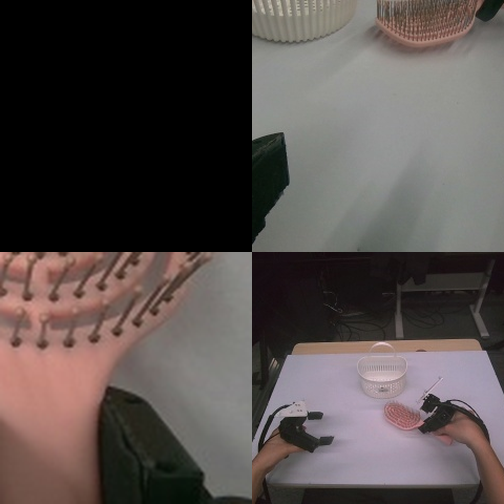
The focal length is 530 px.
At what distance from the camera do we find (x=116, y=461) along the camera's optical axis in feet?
0.270

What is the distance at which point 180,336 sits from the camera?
14.0 centimetres

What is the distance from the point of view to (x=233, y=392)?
140mm

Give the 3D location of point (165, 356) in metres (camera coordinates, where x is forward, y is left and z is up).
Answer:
(0.139, -0.009, 0.005)

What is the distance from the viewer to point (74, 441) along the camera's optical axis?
8.6cm

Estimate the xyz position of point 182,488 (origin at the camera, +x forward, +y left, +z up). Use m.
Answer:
(0.072, -0.007, -0.014)

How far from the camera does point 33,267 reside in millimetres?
76

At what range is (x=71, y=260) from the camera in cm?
7.8

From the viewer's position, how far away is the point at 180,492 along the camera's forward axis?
72 mm

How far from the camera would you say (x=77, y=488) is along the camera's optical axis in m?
0.086

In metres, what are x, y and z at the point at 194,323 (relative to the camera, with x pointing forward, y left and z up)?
(0.141, -0.016, 0.013)

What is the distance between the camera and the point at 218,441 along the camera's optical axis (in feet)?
0.455

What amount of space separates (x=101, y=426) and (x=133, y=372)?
0.157ft
